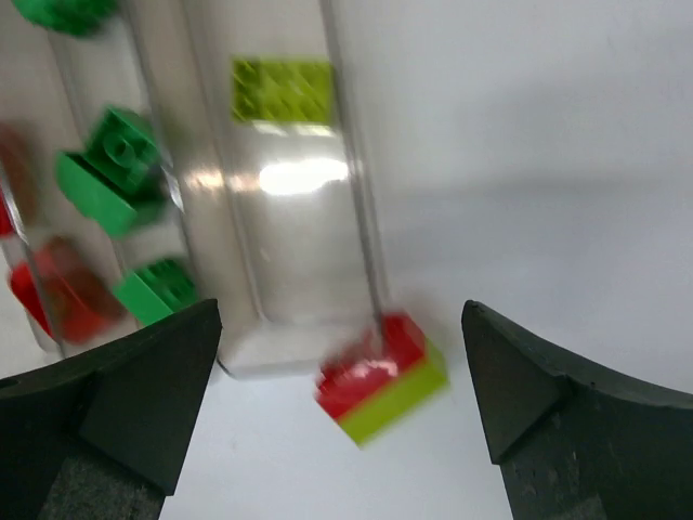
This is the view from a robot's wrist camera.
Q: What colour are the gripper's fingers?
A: Black or dark grey
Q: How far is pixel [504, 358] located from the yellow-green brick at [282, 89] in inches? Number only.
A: 6.2
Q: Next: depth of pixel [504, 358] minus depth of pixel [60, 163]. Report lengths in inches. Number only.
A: -4.0
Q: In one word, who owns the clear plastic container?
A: Can't tell.
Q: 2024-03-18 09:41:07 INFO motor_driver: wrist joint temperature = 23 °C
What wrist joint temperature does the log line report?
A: The log line reports a wrist joint temperature of 23 °C.
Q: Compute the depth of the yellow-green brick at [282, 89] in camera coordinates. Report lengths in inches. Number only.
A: 7.9
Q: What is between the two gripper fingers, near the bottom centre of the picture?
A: It is a pair of toy building bricks stacked together.
